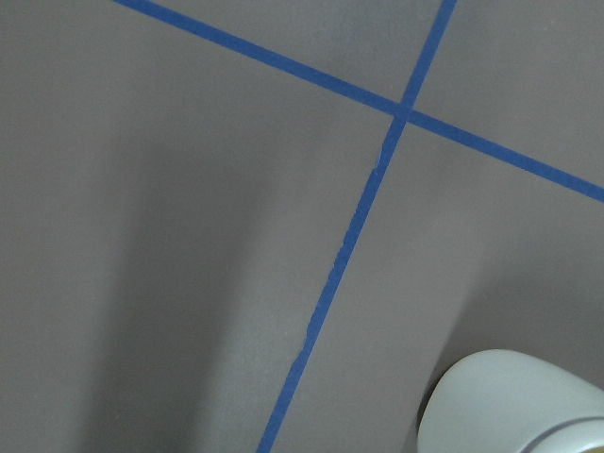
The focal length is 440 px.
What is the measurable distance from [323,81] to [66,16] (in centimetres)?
19.2

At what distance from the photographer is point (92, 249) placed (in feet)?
1.07

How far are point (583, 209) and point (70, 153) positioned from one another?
0.39m

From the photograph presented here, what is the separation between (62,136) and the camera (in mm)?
321

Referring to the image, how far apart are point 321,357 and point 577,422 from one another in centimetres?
17.0

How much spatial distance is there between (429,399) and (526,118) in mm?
225

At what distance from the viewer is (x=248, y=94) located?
321 mm

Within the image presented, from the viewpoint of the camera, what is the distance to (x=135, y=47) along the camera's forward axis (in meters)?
0.32

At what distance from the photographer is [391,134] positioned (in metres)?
0.33

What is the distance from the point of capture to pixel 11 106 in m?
0.32

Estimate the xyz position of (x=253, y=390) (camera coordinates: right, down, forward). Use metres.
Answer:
(-0.038, 0.128, 0.337)

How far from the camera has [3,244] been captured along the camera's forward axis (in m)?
0.33

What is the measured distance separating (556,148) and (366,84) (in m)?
0.15

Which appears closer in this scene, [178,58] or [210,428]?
[178,58]

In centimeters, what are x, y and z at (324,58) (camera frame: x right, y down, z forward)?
(1.5, -12.3, 32.0)

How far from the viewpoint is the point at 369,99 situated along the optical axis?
32.3 centimetres

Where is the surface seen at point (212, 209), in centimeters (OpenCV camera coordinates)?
(-6.8, -1.2, 32.7)

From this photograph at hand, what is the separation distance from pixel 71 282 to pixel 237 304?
0.13 m

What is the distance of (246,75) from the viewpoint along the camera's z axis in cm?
32.0
